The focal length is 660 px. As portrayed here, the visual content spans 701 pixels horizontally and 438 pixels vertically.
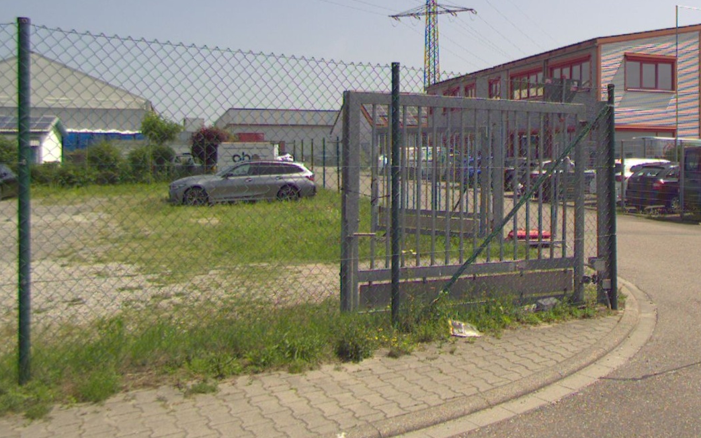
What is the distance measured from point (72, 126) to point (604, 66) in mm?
52313

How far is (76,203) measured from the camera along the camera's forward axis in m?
22.2

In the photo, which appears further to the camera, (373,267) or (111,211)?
(111,211)

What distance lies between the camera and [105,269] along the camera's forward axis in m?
10.6

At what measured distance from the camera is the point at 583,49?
29283mm

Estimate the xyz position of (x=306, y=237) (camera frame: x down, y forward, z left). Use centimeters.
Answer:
(31, 1237, 76)

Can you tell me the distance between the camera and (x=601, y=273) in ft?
20.9

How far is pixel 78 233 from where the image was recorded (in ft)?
47.9

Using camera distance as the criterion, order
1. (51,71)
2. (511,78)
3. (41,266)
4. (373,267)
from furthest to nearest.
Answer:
(51,71) > (511,78) > (41,266) > (373,267)

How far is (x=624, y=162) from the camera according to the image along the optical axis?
2115 cm

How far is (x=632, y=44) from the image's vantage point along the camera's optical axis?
29.2 metres

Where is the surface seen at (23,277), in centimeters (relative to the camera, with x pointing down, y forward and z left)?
(73, 989, 441)

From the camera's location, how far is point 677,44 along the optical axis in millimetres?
29854

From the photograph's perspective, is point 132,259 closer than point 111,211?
Yes

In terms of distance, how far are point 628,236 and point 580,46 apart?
20147 mm

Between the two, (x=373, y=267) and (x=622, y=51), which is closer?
(x=373, y=267)

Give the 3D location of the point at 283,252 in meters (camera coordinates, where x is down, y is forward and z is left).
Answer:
(0.51, 11.54, 1.08)

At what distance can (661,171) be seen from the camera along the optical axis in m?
17.3

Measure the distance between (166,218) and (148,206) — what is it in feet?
11.2

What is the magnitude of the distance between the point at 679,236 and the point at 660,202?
214 inches

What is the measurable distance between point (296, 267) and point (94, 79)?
210 feet

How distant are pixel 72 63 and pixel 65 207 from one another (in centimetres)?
5217

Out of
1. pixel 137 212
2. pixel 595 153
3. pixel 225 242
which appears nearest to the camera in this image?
pixel 595 153
